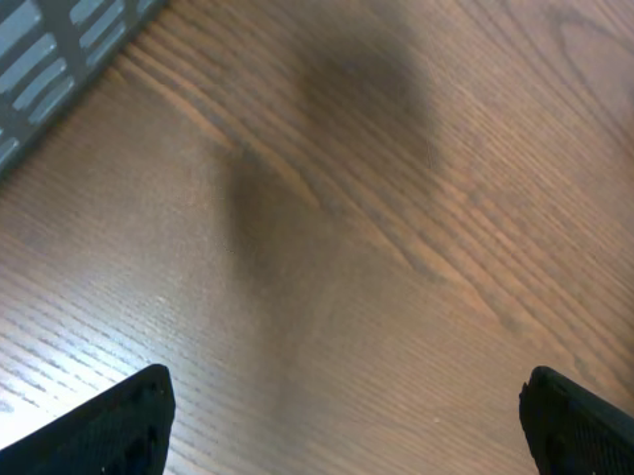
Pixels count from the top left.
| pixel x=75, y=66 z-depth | 19.6 centimetres. |
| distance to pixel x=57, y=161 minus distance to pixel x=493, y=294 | -6.8 centimetres. |
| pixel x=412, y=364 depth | 29.5 centimetres. |
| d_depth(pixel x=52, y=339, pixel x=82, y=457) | 17.4 centimetres. |
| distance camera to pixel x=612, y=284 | 34.7 centimetres. |
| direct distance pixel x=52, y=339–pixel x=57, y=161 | 9.9 centimetres. |
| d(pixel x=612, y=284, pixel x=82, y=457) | 40.1 centimetres. |
